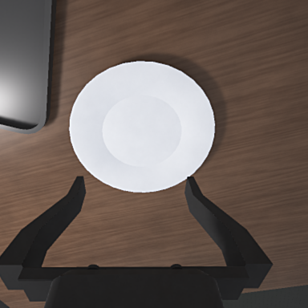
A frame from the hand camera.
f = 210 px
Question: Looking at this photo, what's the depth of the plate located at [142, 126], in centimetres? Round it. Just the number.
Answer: 32

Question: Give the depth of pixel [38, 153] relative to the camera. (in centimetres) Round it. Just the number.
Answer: 34

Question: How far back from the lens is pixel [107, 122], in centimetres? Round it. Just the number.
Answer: 31

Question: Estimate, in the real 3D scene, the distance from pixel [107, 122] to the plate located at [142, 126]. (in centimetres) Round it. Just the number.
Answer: 5

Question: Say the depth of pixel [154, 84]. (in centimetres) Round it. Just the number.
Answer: 28

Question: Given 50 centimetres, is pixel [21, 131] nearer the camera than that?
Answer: Yes.

